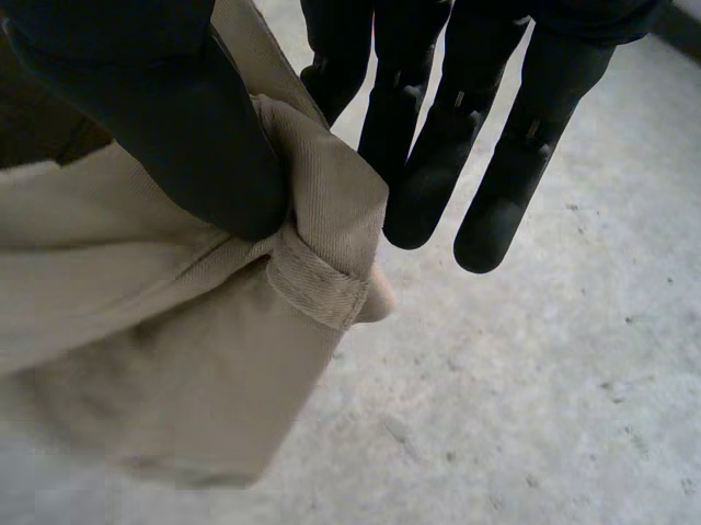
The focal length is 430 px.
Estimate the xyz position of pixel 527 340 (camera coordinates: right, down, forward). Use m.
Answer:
(0.260, 0.118, 0.619)

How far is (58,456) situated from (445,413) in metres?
0.441

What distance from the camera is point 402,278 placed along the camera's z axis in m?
0.627

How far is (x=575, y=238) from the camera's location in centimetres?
72.2

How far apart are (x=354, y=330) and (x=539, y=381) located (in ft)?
0.877

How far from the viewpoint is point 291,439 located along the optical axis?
0.502 metres

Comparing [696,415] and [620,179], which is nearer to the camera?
[696,415]

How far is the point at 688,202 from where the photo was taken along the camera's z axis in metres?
0.820

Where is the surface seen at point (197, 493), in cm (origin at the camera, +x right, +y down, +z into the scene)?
(-16.0, 25.3, 46.0)

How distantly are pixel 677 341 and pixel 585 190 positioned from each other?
0.289 meters

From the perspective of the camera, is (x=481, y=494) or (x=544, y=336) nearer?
(x=481, y=494)

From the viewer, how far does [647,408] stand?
0.607m

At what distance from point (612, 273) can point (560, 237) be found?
0.335 feet

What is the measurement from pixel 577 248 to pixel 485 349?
263mm

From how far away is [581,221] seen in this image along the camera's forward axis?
742mm

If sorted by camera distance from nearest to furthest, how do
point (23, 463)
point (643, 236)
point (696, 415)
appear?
point (23, 463), point (696, 415), point (643, 236)

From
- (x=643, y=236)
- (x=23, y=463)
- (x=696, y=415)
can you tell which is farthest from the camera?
(x=643, y=236)

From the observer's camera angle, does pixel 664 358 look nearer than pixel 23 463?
No

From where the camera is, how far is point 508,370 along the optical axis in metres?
0.593

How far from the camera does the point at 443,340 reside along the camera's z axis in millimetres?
594

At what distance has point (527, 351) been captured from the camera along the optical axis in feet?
2.004

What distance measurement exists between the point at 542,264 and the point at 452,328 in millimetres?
203

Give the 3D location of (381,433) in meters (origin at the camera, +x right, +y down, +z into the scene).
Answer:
(0.043, 0.213, 0.524)
